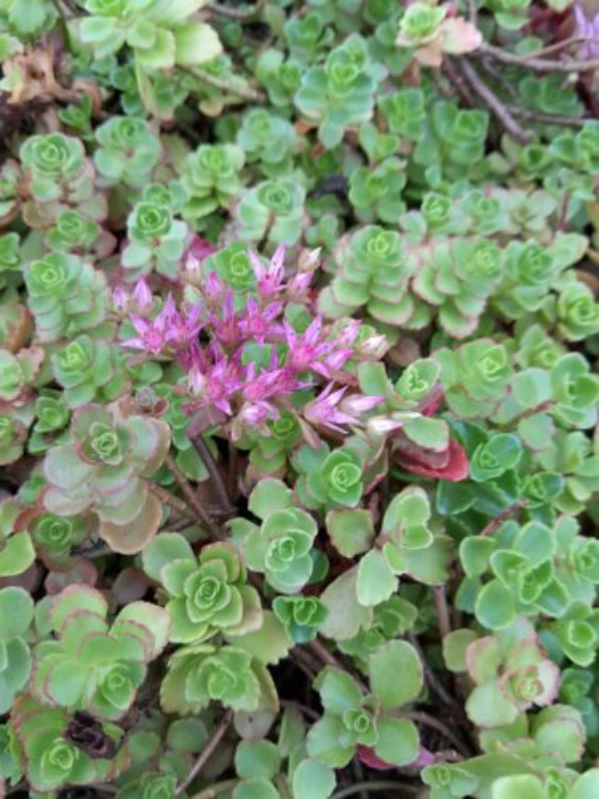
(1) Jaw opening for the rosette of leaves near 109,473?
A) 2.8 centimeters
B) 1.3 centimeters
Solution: A)
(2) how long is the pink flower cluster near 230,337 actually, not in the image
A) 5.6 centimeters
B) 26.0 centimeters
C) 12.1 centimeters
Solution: A)
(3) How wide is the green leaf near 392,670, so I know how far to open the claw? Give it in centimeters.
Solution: 1.0 centimeters
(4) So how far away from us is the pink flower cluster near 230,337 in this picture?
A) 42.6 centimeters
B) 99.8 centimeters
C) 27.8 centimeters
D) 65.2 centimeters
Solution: C)
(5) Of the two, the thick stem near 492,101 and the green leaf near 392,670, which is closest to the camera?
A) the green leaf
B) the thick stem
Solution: A)
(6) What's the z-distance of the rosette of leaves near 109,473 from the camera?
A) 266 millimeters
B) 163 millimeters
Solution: A)
